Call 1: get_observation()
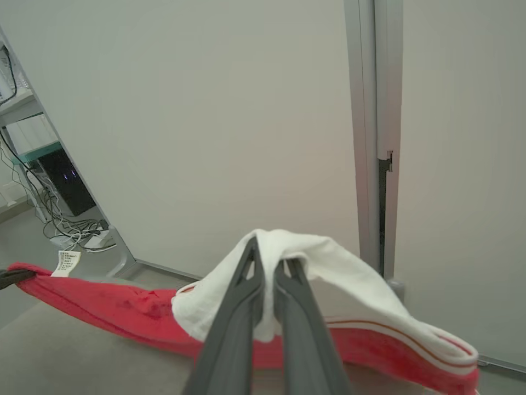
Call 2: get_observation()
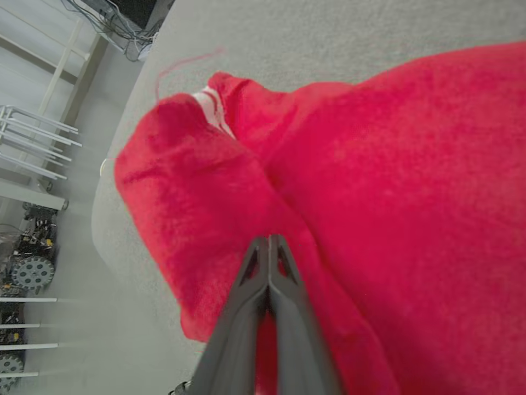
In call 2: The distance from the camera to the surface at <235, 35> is 26.7 cm.
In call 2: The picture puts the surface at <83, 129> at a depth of 207.1 cm.
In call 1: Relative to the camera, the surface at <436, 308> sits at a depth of 48.2 cm.
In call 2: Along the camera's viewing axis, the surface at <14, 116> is 170.8 cm out.
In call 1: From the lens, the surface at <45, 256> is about 144.3 cm away.
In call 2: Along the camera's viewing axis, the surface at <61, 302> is 157.7 cm out.
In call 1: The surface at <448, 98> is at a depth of 34.8 cm.
